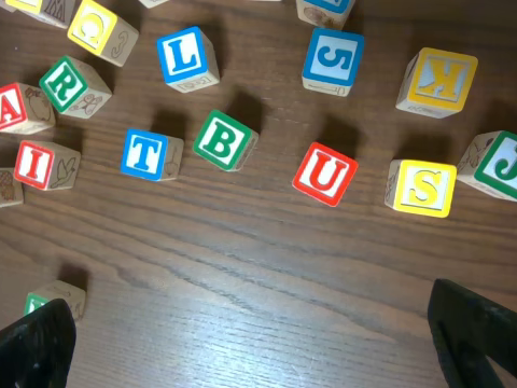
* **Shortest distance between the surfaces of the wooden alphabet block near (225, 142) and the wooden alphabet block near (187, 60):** 2.3 centimetres
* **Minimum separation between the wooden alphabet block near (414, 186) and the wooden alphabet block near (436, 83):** 2.7 centimetres
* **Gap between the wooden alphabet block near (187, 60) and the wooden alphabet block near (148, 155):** 3.1 centimetres
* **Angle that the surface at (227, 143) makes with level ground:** 1°
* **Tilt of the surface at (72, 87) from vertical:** 90°
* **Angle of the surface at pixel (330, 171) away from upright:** 90°
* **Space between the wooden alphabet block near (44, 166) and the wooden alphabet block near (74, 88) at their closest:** 2.3 centimetres
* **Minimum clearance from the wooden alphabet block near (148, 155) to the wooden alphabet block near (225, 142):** 1.6 centimetres
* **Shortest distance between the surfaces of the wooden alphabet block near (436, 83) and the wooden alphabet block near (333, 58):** 2.7 centimetres
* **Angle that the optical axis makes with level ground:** 80°
